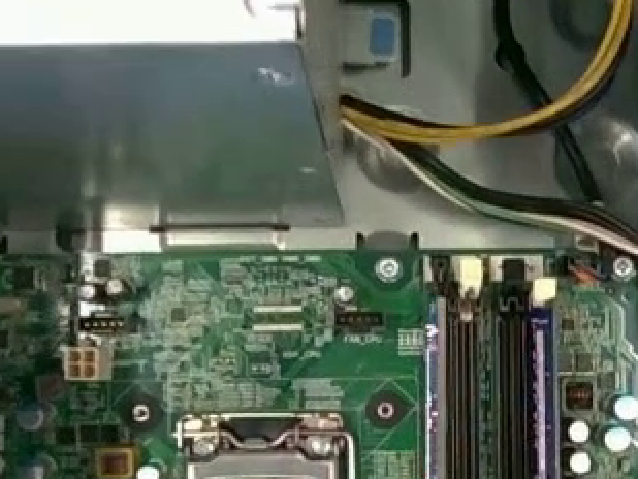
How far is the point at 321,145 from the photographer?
17.1 centimetres

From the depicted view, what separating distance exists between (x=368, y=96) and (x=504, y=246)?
66 mm

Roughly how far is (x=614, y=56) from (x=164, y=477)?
173 mm

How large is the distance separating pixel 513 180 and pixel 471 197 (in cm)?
2.4

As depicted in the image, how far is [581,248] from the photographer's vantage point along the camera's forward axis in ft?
0.82

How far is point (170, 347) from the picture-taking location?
25.5 cm

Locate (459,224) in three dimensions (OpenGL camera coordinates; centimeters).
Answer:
(4.5, 0.5, -26.4)

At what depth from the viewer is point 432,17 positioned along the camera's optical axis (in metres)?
0.28

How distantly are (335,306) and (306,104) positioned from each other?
0.12 meters

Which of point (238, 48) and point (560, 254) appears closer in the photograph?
point (238, 48)

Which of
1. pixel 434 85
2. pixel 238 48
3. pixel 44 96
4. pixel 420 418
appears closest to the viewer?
pixel 238 48

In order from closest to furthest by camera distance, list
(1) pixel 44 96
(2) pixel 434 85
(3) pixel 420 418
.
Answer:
(1) pixel 44 96 → (3) pixel 420 418 → (2) pixel 434 85

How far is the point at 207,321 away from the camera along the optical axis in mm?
255

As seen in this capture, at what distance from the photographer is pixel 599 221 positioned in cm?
24.5

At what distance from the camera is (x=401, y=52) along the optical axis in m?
0.28

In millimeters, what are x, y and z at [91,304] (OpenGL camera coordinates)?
(-70, -21, -259)

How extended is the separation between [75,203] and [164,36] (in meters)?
0.12

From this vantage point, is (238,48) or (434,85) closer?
(238,48)

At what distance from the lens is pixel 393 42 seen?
27.6 cm

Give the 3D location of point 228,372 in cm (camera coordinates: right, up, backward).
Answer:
(-2.8, -4.1, -25.2)

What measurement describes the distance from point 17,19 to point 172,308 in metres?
0.14

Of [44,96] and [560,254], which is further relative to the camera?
[560,254]

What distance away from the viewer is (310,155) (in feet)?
0.59
